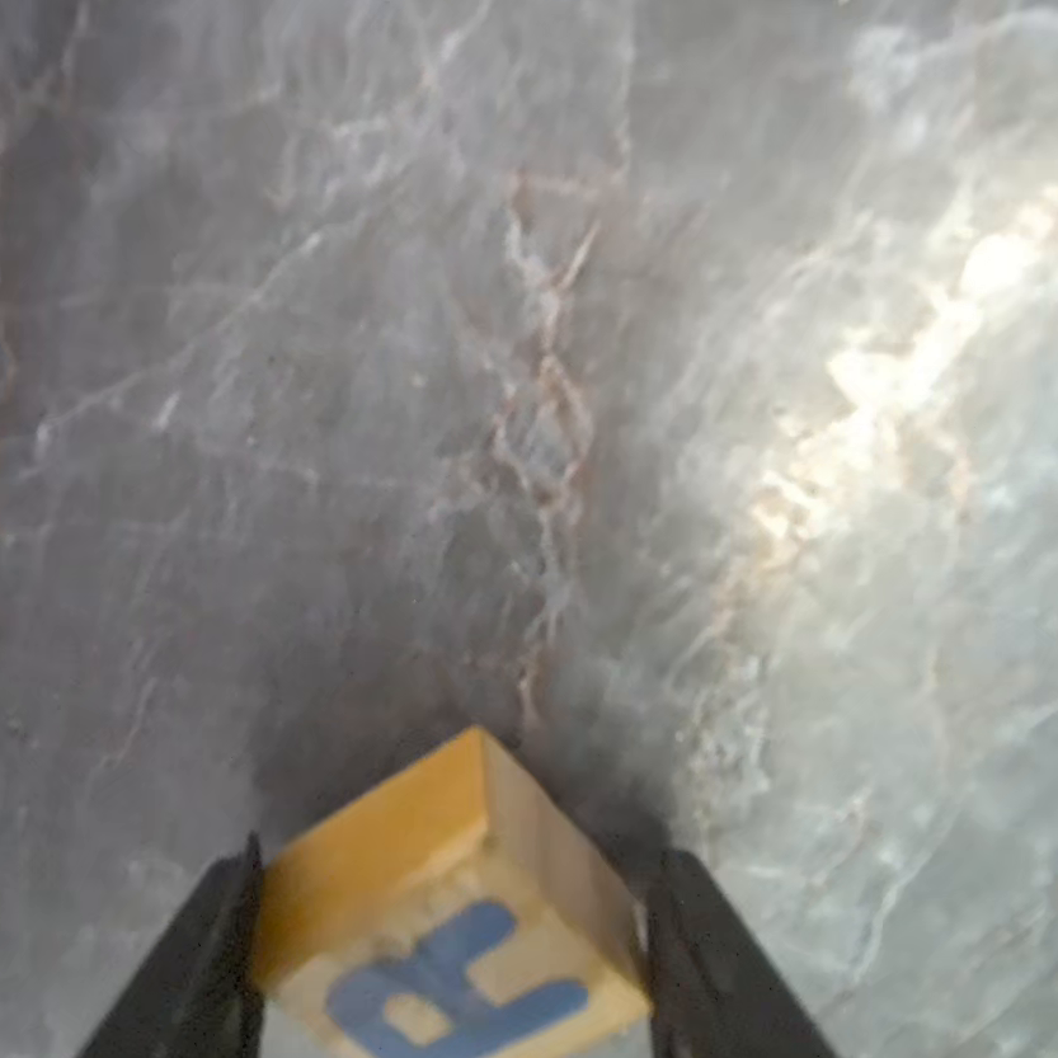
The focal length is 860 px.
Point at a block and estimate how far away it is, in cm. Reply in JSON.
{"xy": [446, 922], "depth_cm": 8.3}
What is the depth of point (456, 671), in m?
0.091
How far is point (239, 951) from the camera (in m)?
0.083
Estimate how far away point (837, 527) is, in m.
0.083
